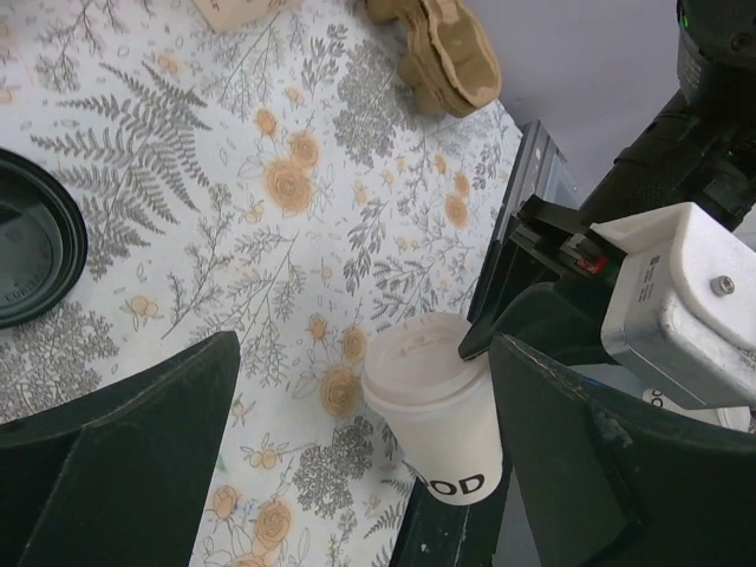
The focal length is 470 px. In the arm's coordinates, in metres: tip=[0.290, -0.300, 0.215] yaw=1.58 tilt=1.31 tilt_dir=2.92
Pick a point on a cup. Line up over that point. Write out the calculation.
Cup: at (434, 396)
Spot straight below the gripper: (168, 394)
Offset right in the picture ~ 0.116 m
Offset up in the picture ~ -0.001 m
Picture right, in the arm's axes = (cos(yaw), sin(yaw)) = (cos(1.58), sin(1.58)) = (-0.009, 1.000)
Picture up, in the arm's axes = (-sin(yaw), cos(yaw)) = (-1.000, -0.009)
Move = offset right * picture right + offset up * picture up = 0.116 * (-0.009, 1.000) + (-0.001) * (-1.000, -0.009) = (0.000, 0.116) m
New position = tip + move = (0.290, -0.300) + (0.000, 0.116) = (0.290, -0.184) m
Length of the move = sqrt(0.000**2 + 0.116**2) = 0.116 m
Lined up already (within 0.02 m)? 0.116 >= 0.02, so no
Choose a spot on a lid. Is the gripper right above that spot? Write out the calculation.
Lid: at (43, 230)
Spot straight below the gripper: (168, 394)
Offset right in the picture ~ -0.084 m
Offset up in the picture ~ 0.079 m
Picture right, in the arm's axes = (cos(yaw), sin(yaw)) = (cos(1.58), sin(1.58)) = (-0.009, 1.000)
Picture up, in the arm's axes = (-sin(yaw), cos(yaw)) = (-1.000, -0.009)
Move = offset right * picture right + offset up * picture up = -0.084 * (-0.009, 1.000) + 0.079 * (-1.000, -0.009) = (-0.078, -0.085) m
New position = tip + move = (0.290, -0.300) + (-0.078, -0.085) = (0.212, -0.385) m
Length of the move = sqrt((-0.078)**2 + (-0.085)**2) = 0.115 m
Lined up (within 0.02 m)? 0.115 >= 0.02, so no
